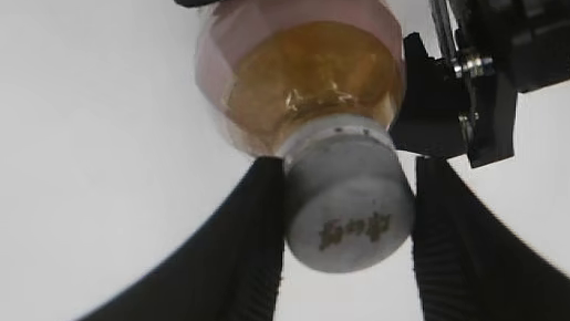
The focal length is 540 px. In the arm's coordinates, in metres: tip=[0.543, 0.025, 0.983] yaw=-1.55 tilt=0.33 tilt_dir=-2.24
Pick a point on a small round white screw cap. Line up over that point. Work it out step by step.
Small round white screw cap: at (344, 214)
Spot straight below the gripper: (351, 201)
Offset right in the picture ≈ -0.005 m
Offset up in the picture ≈ 0.007 m (as if seen from straight overhead; perspective puts the point's pixel below the landing spot)
Picture right, in the arm's axes = (cos(yaw), sin(yaw)) = (cos(-1.55), sin(-1.55)) = (0.021, -1.000)
Picture up, in the arm's axes = (-sin(yaw), cos(yaw)) = (1.000, 0.021)
Move = offset right × picture right + offset up × picture up = -0.005 × (0.021, -1.000) + 0.007 × (1.000, 0.021) = (0.007, 0.005) m
New position = tip + move = (0.543, 0.025) + (0.007, 0.005) = (0.550, 0.030) m
Distance to move = √(0.007² + 0.005²) = 0.009 m
Already lined up (within 0.02 m)? 0.009 < 0.02, so yes
